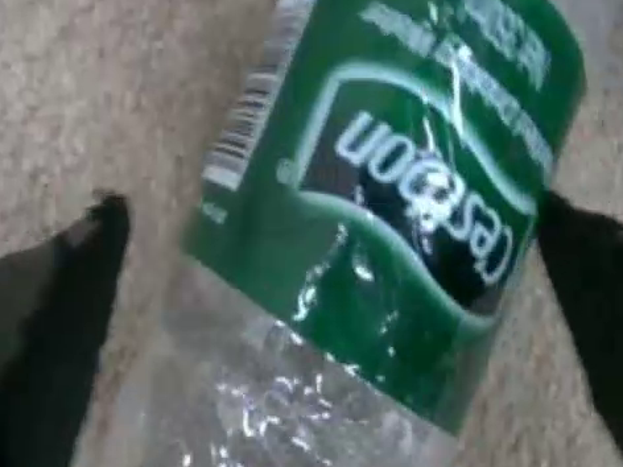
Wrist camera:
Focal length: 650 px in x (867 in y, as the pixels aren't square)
Prompt: Point to a green label.
Response: <392, 170>

Prompt: Give me the depth of the spot at <621, 91>. No need to be exact. Answer in a sentence.
Response: It's 171 mm away.

